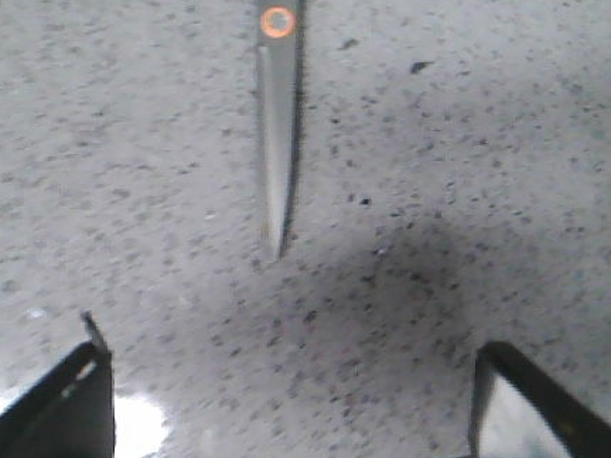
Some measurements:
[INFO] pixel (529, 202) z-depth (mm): 246
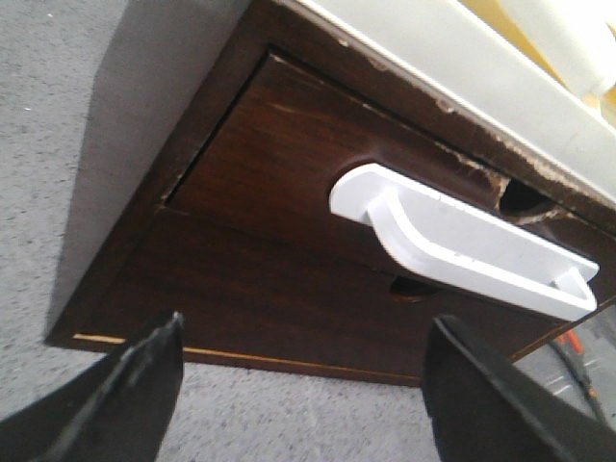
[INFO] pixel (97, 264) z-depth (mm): 204
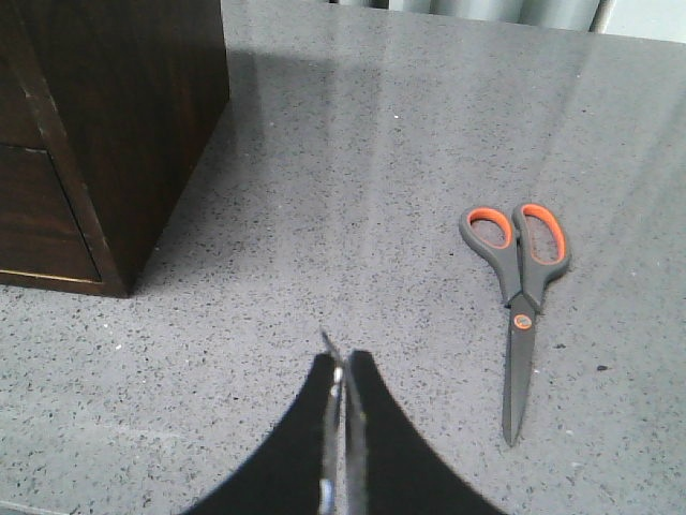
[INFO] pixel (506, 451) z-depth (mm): 285
